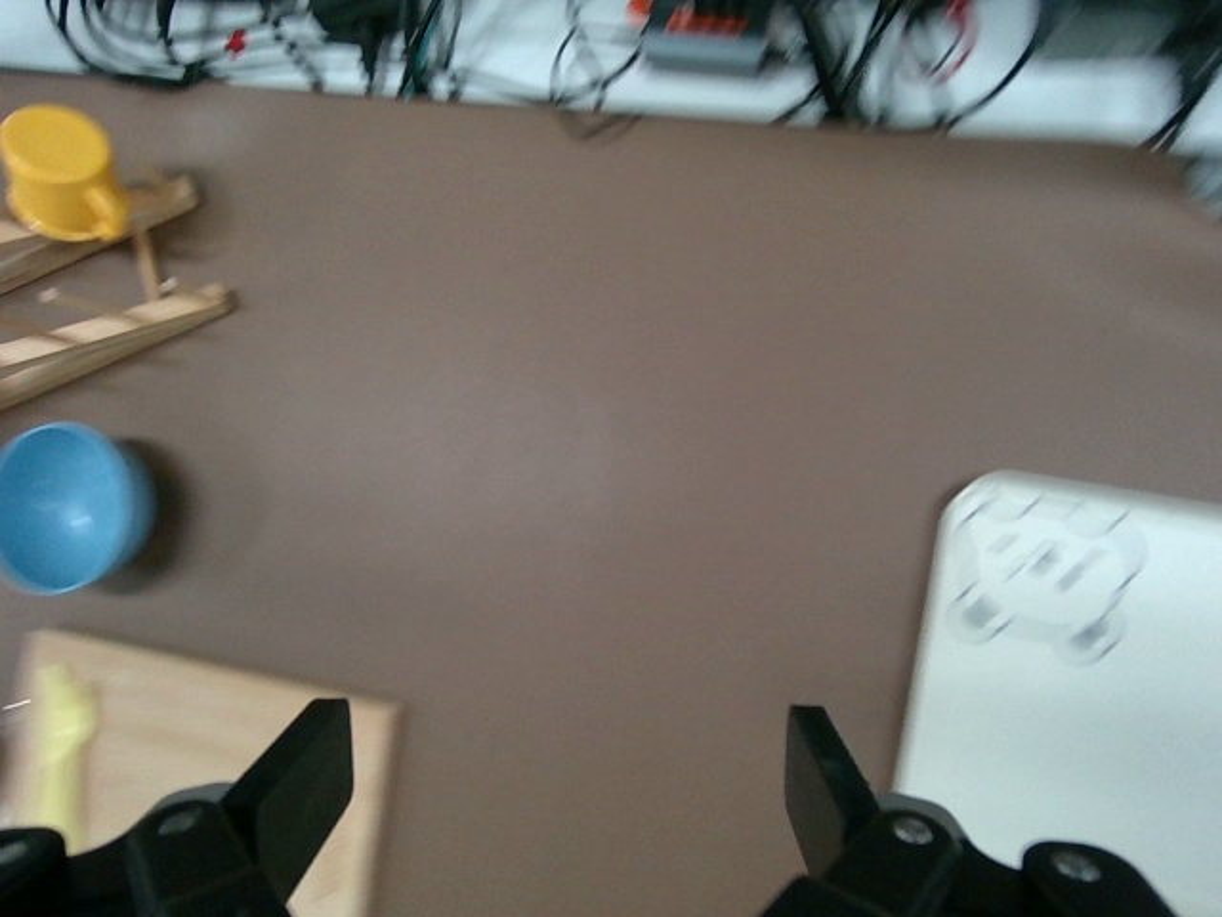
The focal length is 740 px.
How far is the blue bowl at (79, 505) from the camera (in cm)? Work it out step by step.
Physical size ≈ 13.2 cm
Edges: (77, 425), (77, 587)
Apparent size = 587 - 425 = 162 px
Distance = focal length × physical size / apparent size = 740 × 13.2 / 162 = 60.3 cm
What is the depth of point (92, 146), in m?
0.549
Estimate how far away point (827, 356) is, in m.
0.544
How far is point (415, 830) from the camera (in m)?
0.572
